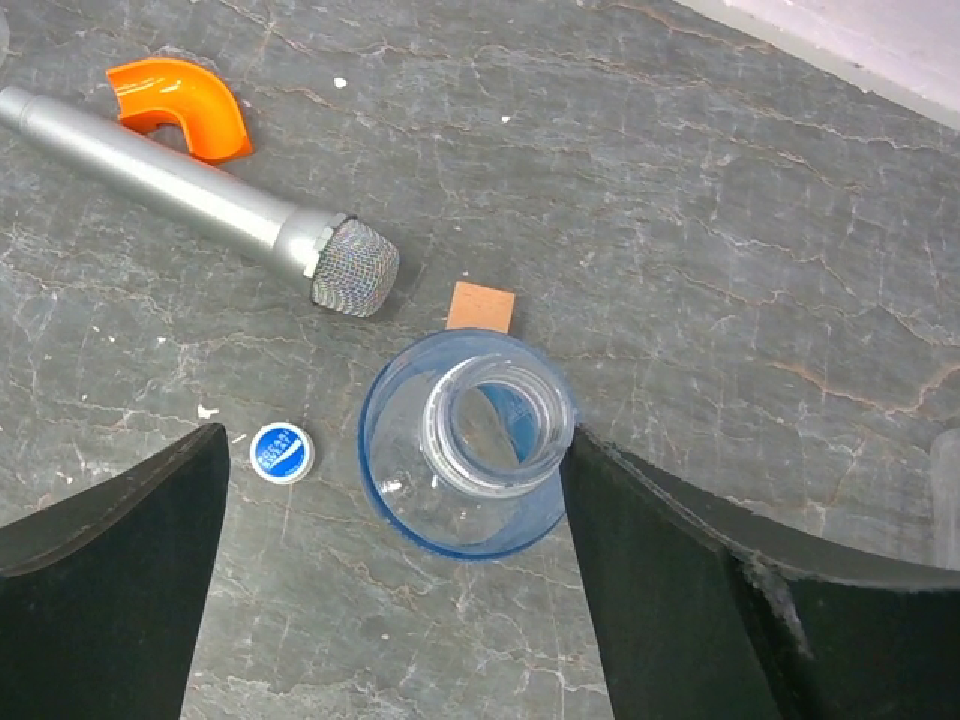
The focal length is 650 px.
1. Towing the bottle located at (504,396) and the cap located at (284,456) away from the lens together, is the bottle located at (504,396) the trailing one?
yes
2. Suppose the bottle located at (504,396) gets carried past the cap located at (284,456) to its far side. Would it go right or left across the image?
left
3. If the cap located at (284,456) got shoved toward the bottle located at (504,396), would it move to the right from the camera's view?
yes
